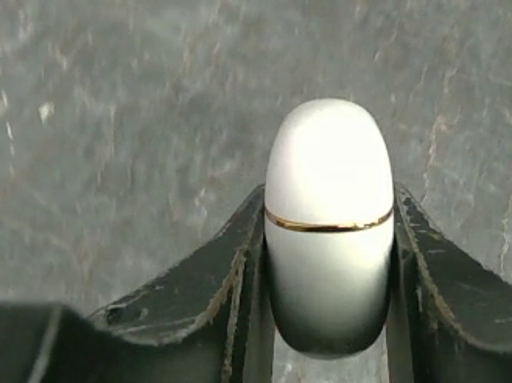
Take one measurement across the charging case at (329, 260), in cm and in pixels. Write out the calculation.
Real size ~ 4.7 cm
Endpoints: (329, 98), (329, 357)
Apparent size = 357 - 98 = 259 px
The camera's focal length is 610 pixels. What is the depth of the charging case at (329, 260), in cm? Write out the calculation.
Distance = focal length * real size / apparent size = 610 * 4.7 / 259 = 11.1 cm
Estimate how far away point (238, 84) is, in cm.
41.7
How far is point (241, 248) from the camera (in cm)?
10.3
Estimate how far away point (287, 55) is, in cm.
45.1
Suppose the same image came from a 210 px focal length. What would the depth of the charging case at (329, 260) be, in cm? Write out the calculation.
Distance = focal length * real size / apparent size = 210 * 4.7 / 259 = 3.8 cm
